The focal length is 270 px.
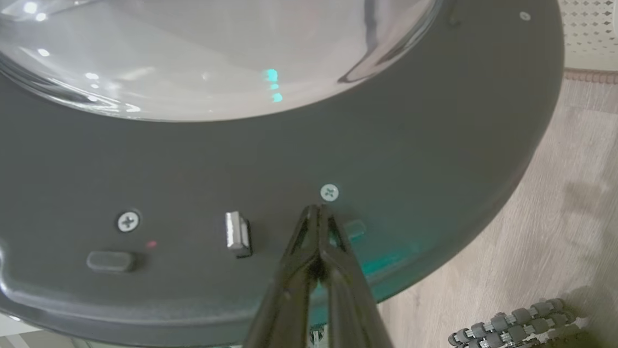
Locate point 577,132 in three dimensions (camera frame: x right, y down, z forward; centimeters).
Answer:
(44.3, -6.9, 41.7)

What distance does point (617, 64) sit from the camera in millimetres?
302

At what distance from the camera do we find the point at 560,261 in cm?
46.1

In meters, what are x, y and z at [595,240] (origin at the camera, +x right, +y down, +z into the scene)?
(0.465, 0.106, 0.394)

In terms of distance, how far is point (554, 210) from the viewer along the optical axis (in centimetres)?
46.7

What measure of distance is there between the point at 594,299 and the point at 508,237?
20.5 cm

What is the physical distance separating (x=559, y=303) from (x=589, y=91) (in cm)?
37.9

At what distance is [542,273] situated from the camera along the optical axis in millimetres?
503

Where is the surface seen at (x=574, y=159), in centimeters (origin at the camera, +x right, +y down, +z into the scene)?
(44.7, -2.6, 42.5)

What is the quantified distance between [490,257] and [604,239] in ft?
0.982

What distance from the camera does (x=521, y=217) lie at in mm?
546

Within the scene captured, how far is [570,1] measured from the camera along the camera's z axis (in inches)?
12.78

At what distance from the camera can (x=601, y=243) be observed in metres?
0.386

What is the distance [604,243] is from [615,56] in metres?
0.280

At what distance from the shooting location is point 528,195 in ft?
1.707

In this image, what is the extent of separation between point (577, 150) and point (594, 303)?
25.9cm

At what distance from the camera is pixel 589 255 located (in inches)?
15.96
